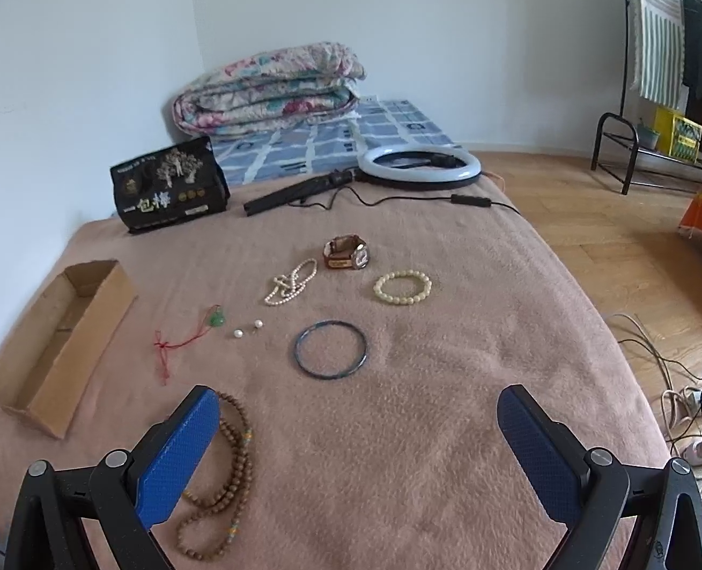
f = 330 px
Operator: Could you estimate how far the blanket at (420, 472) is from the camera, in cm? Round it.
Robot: 21 cm.
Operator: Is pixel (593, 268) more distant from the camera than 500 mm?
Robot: Yes.
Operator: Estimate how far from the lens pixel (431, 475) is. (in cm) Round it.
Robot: 21 cm.
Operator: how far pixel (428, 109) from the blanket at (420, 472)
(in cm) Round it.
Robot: 172 cm.
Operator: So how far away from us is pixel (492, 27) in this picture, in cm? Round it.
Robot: 120 cm.
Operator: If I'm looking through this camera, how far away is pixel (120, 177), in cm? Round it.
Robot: 52 cm.
